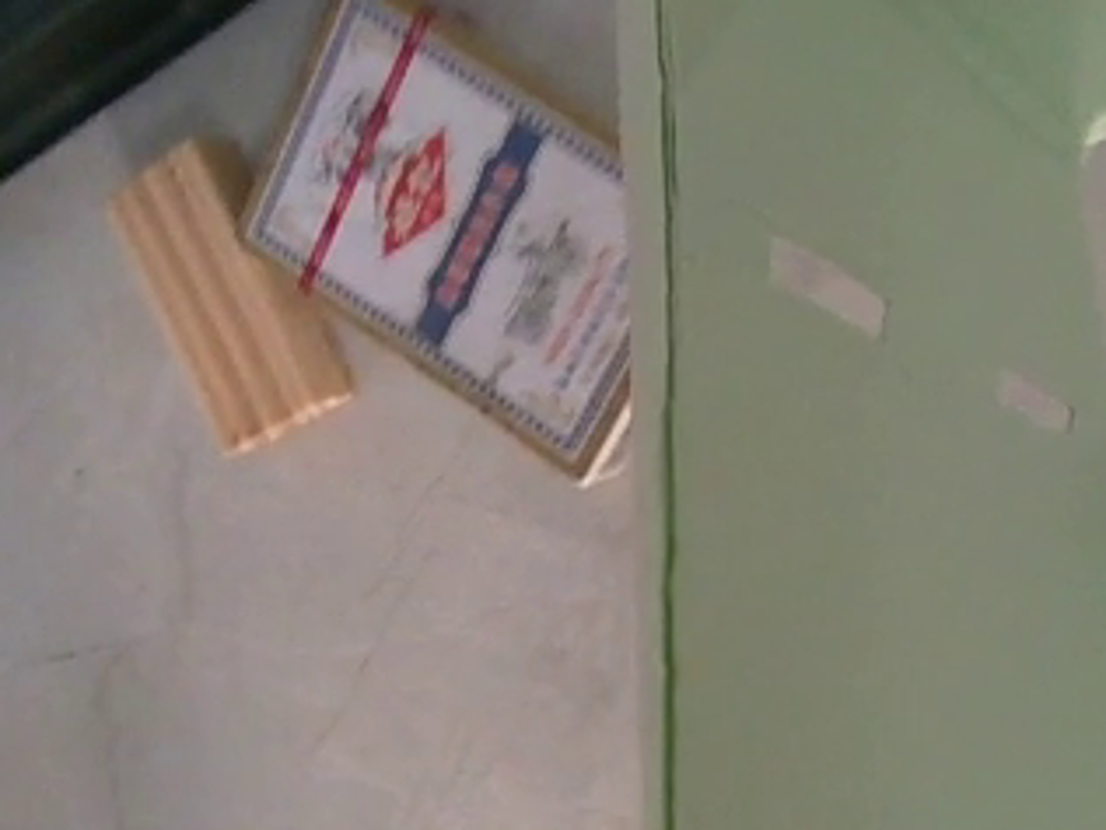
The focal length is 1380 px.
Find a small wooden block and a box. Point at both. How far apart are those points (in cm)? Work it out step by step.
Small wooden block: at (257, 348), depth: about 28.4 cm
Box: at (453, 208), depth: about 25.7 cm
Gap in the image plane: about 4.9 cm
Depth gap = 28.4 - 25.7 = 2.7 cm
Total distance = sqrt(gap in the image plane^2 + depth gap^2) = sqrt(4.9^2 + 2.7^2) = 5.6 cm
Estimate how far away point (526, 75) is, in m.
0.247
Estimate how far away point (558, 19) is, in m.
0.259
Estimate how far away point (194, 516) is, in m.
0.318
